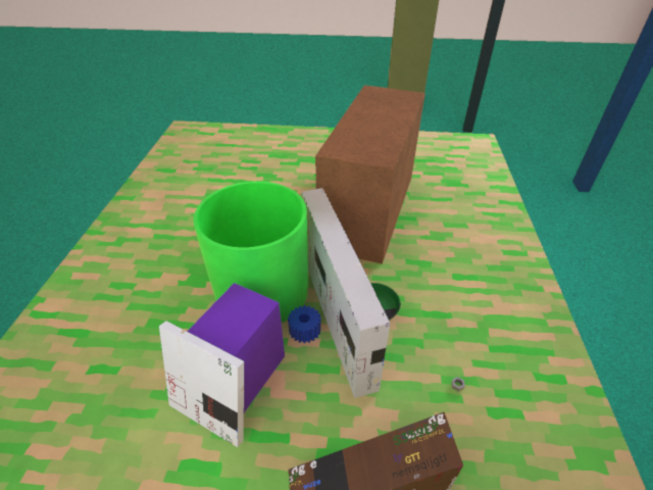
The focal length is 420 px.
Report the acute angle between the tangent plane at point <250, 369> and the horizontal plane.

about 90°

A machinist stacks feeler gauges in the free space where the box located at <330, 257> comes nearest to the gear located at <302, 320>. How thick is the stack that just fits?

about 0.4 inches

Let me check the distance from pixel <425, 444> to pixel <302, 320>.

about 8.5 inches

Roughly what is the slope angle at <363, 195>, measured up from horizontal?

about 90°

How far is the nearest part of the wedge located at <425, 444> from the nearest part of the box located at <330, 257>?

about 2.5 inches

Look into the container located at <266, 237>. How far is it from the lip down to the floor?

about 5.3 inches

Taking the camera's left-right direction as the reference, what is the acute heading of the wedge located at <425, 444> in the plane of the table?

about 8°

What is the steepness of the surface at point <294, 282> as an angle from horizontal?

about 89°

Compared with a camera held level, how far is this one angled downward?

about 42°

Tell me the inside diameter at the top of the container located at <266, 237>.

about 4.8 inches

